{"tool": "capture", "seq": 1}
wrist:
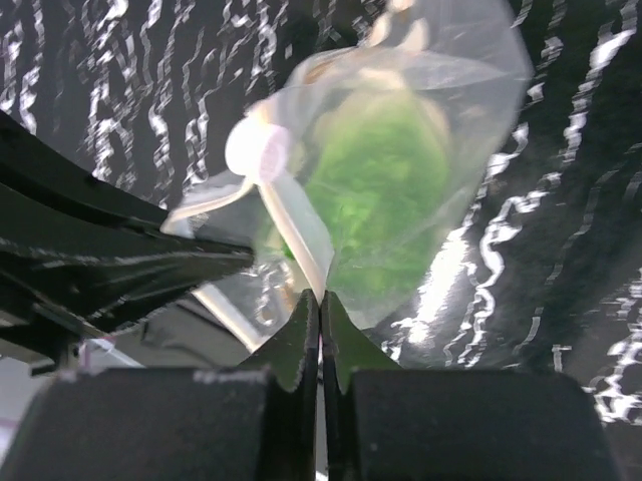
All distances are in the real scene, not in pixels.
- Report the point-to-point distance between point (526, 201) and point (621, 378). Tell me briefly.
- 17.9 centimetres or so.
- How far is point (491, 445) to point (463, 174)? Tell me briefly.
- About 33.4 centimetres apart.
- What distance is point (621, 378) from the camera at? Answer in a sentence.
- It's roughly 34.3 centimetres from the lens.
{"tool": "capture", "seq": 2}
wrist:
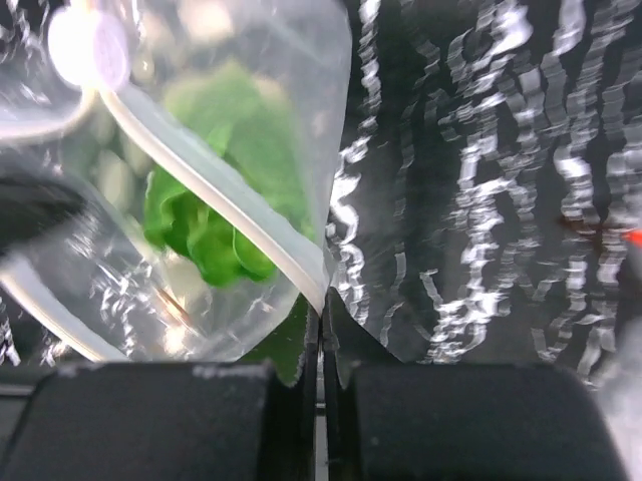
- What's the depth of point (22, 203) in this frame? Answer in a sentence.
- It's roughly 14.2 centimetres from the lens.
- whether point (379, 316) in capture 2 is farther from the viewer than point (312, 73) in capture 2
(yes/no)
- Yes
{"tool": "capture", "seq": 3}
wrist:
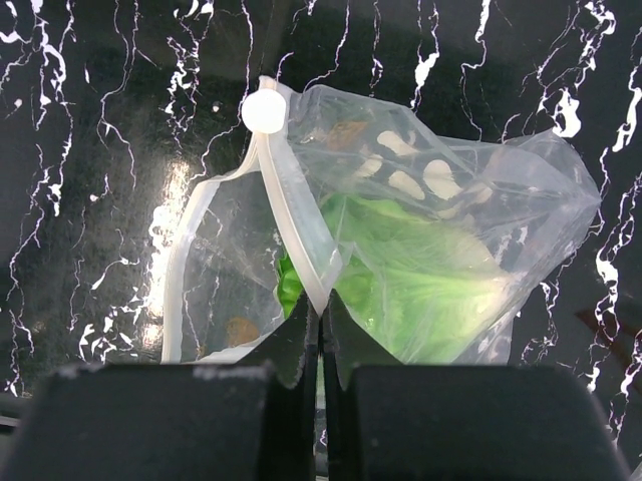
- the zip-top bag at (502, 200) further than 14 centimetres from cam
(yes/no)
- Yes
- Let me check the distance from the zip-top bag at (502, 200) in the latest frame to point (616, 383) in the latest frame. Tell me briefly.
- Approximately 21.5 centimetres.
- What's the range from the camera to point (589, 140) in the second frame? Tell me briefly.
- About 36.7 centimetres from the camera.
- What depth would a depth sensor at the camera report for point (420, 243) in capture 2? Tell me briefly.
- Approximately 38.1 centimetres.
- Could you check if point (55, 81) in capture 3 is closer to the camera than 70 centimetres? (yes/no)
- Yes
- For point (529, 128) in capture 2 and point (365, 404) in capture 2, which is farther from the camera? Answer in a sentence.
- I'd go with point (529, 128) in capture 2.
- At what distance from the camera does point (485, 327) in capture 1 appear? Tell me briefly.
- Maybe 37.6 centimetres.
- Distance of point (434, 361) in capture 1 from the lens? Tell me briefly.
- Somewhere near 40.2 centimetres.
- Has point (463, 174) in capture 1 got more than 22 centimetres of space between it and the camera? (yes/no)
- Yes
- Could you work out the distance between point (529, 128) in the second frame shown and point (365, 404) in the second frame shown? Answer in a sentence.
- My estimate is 39.8 centimetres.
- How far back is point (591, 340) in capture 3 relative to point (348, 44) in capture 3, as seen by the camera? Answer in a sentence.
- I'd say 5.4 centimetres.
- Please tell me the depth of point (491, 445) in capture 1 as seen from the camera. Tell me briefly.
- Approximately 3.0 centimetres.
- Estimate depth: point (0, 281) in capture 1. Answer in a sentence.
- It's about 13.4 centimetres away.
